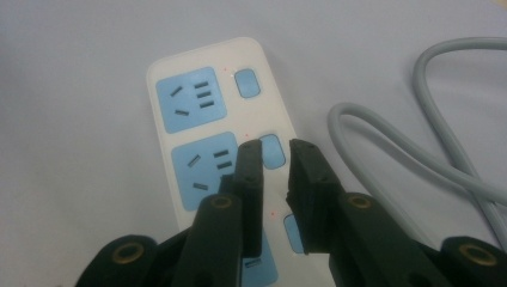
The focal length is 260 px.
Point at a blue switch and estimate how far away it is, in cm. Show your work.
Position in the image: (246, 83)
Edges: (238, 86), (257, 80)
Span in pixels = √((257 - 238)² + (86 - 80)²) = 20 px
Physical span ≈ 1.1 cm
Depth = focal length × physical span / span in pixels = 260 × 1.1 / 20 = 14.3 cm
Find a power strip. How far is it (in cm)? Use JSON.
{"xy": [217, 103], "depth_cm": 14.3}
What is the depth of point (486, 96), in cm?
17.4
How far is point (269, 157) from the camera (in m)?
0.13
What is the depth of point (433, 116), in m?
0.17
